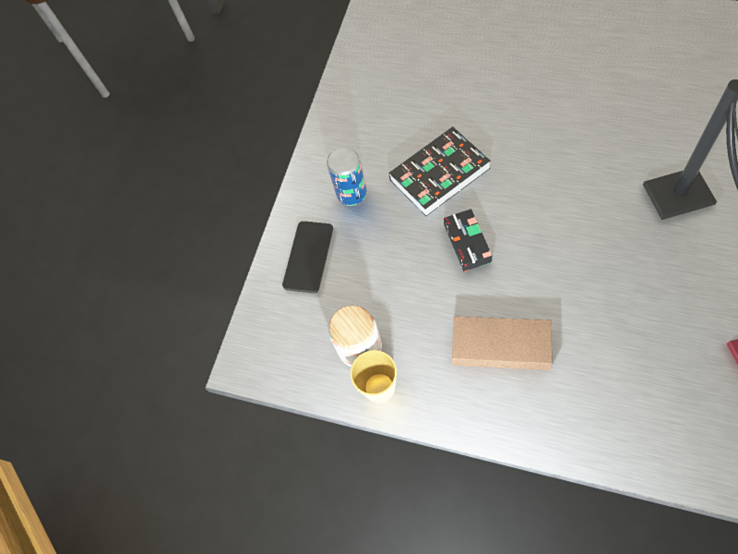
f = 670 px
### The box @ (468, 240) is how far from the camera?
approximately 1.32 m

### Camera distance of the can @ (347, 176)?
approximately 1.32 m

### Estimate how far from the lens the phone @ (307, 257) is.
approximately 1.37 m

